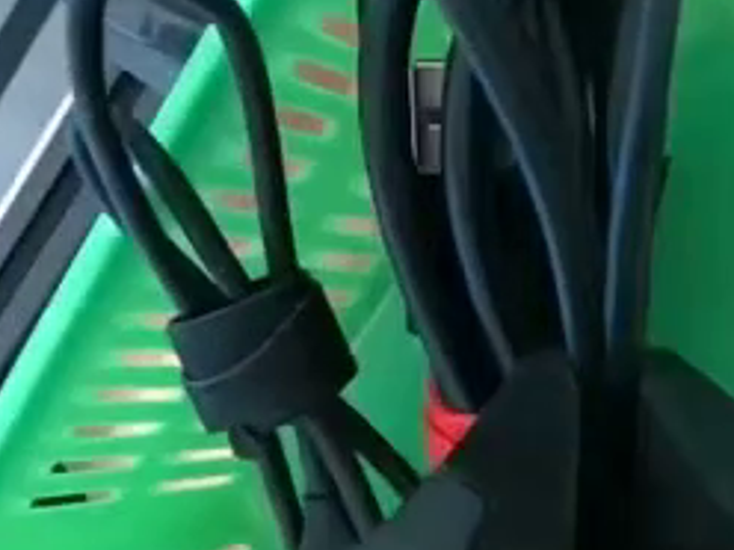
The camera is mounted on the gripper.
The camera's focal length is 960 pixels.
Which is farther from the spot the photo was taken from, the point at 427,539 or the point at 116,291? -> the point at 116,291
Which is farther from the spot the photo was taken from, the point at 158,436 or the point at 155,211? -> the point at 158,436
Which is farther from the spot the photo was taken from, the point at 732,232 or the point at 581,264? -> the point at 732,232
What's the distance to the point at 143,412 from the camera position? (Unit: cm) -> 15.0 cm
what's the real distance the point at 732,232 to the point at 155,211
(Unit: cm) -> 8.1 cm
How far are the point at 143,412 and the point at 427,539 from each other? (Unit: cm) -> 9.2 cm
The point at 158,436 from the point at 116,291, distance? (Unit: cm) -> 3.3 cm
